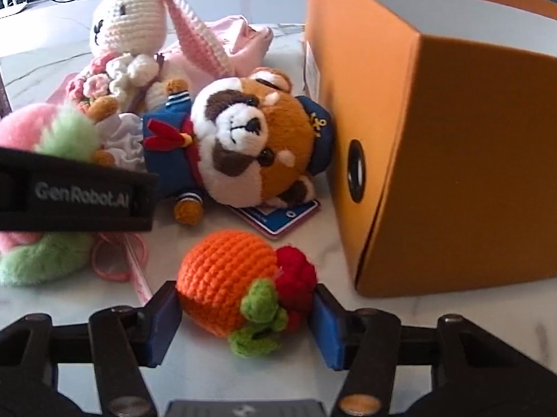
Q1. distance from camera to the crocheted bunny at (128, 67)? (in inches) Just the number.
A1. 8.6

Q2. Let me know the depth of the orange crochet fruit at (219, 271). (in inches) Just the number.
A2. 4.8

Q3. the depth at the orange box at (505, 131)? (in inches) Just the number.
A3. 4.4

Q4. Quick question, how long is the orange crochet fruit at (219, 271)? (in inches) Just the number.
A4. 1.4

